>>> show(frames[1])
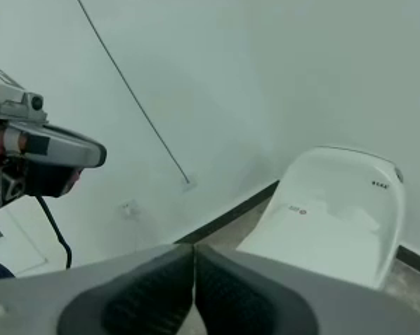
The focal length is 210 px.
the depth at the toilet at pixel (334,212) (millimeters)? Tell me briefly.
Roughly 641 mm.
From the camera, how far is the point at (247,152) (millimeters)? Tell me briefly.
Depth: 1228 mm.
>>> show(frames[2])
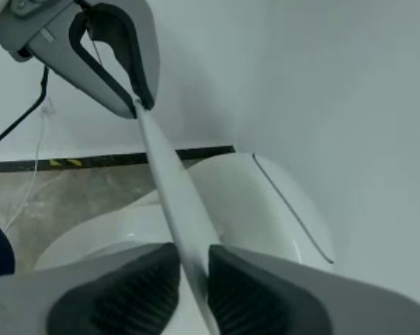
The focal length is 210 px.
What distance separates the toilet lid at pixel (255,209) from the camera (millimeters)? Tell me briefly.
I'd say 408 mm.
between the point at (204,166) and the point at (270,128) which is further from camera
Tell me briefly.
The point at (270,128) is further away.
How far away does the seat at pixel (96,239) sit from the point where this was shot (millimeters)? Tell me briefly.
455 mm.
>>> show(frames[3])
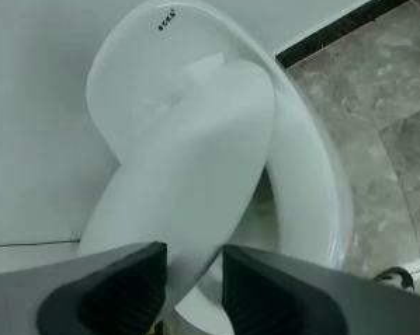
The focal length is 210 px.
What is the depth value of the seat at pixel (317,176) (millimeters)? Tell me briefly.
253 mm.
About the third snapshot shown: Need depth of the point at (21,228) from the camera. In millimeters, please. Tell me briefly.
That's 596 mm.
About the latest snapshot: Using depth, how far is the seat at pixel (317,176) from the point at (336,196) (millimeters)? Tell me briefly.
Close to 34 mm.
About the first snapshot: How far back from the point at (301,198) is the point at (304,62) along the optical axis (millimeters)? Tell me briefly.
The point at (304,62) is farther by 116 mm.
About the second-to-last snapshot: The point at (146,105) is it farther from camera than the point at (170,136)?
No.
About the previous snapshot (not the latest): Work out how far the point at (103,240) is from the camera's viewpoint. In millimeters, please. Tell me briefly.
I'd estimate 456 mm.
